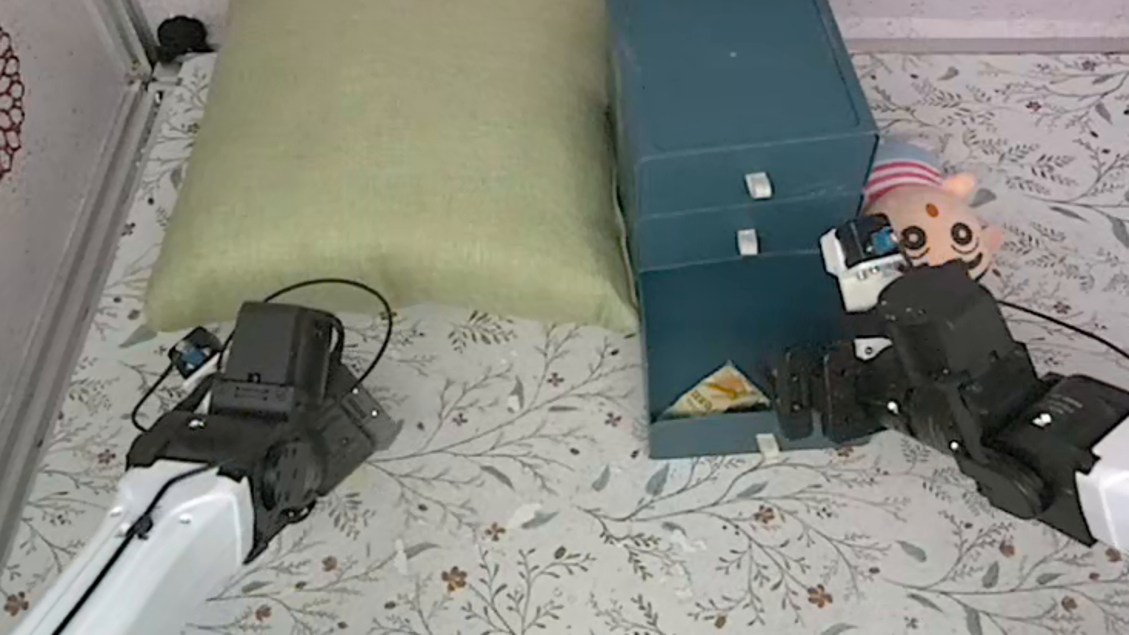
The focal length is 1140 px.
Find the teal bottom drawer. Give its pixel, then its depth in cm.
(746, 314), 95.3 cm
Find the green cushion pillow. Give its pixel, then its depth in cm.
(466, 159), 98.8 cm
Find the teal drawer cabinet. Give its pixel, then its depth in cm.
(743, 109), 89.4 cm
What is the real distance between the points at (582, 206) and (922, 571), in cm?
39.9
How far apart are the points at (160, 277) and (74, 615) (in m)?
0.509
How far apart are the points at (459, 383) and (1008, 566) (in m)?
0.468
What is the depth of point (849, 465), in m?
0.937
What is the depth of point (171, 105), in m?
1.208
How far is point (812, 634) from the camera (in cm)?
85.3
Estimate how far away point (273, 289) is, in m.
0.775
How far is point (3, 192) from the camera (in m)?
1.030
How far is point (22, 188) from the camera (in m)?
1.059
